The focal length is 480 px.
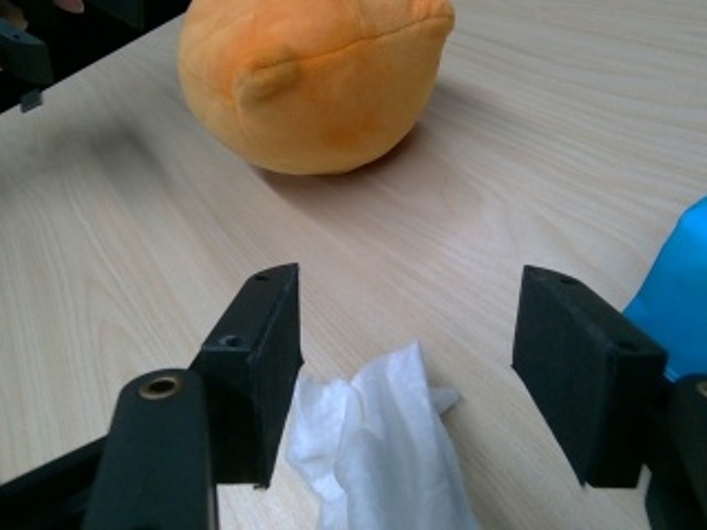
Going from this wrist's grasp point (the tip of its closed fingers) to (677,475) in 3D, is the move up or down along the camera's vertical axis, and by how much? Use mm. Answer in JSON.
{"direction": "down", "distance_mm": 21}

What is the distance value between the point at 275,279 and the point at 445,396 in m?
0.10

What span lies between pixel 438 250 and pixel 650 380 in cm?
15.2

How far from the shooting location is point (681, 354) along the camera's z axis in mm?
126

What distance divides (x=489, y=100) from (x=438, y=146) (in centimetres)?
4.8

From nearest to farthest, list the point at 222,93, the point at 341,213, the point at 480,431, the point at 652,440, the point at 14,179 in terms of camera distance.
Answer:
the point at 652,440 < the point at 480,431 < the point at 222,93 < the point at 341,213 < the point at 14,179

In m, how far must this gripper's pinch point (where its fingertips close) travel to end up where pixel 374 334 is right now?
0.09

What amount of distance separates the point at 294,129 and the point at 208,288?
92 mm

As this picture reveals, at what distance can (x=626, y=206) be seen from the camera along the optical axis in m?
0.20

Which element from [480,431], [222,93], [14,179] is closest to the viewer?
[480,431]

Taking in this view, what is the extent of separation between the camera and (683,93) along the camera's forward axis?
0.24m

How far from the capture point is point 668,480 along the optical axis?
64mm

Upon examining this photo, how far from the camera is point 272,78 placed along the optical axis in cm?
19.9

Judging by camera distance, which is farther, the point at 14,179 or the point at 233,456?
the point at 14,179

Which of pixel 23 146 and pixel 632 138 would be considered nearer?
pixel 632 138

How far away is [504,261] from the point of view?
0.20 metres

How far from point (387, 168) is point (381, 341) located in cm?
11.1

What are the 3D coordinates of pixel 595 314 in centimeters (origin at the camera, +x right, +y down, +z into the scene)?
(4.0, 0.8, 7.9)

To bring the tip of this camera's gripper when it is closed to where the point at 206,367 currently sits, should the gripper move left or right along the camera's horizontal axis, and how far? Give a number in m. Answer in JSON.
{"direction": "left", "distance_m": 0.032}

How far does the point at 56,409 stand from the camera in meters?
0.22

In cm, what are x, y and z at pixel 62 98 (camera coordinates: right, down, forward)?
(-29.9, -17.2, 49.6)

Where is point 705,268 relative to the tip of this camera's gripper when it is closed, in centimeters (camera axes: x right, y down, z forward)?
(7.5, -0.6, 0.3)

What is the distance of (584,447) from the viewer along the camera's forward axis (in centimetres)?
7.5

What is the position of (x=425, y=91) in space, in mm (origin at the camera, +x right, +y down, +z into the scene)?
(36, -86, 236)

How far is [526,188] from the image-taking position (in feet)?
0.75

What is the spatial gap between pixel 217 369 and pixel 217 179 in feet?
0.85

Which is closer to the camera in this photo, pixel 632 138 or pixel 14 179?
pixel 632 138
